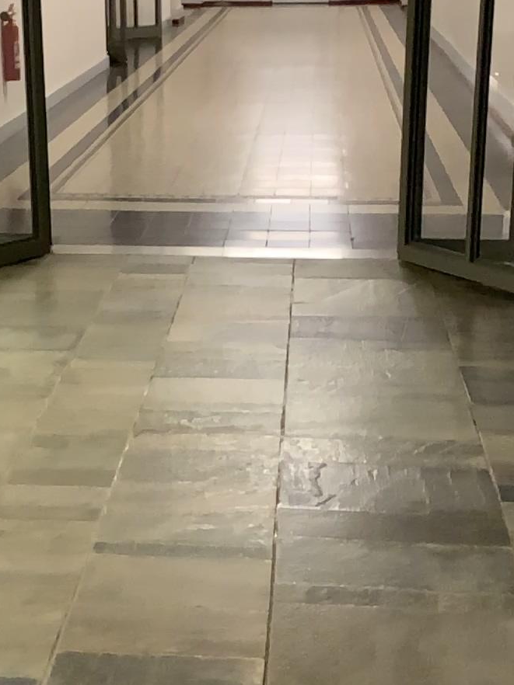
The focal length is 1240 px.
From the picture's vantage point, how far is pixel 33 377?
412 cm

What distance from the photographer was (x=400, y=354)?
14.3 ft

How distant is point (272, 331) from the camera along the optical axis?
4.55 meters

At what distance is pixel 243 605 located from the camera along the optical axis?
286 centimetres

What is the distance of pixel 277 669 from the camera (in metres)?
2.63

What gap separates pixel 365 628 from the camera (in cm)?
277

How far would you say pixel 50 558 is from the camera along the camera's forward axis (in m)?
3.05

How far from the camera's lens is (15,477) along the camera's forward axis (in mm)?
3456

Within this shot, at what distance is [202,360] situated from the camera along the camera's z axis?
4278mm
